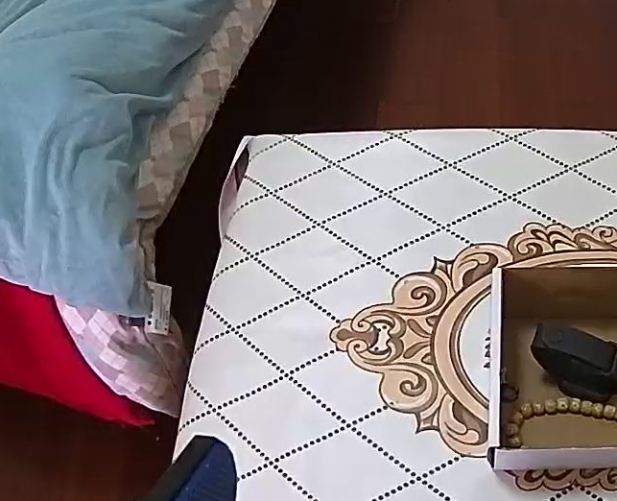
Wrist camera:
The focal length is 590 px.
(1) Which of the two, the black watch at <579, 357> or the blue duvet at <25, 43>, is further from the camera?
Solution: Looks like the blue duvet.
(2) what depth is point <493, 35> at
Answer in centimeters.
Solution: Depth: 125.6 centimeters.
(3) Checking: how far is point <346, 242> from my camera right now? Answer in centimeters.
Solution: It's 49.1 centimeters away.
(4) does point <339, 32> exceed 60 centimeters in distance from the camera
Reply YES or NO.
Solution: YES
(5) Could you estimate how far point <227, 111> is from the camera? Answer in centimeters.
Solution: Roughly 130.3 centimeters from the viewpoint.
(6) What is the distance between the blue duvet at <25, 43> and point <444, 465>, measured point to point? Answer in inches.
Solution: approx 20.9 inches
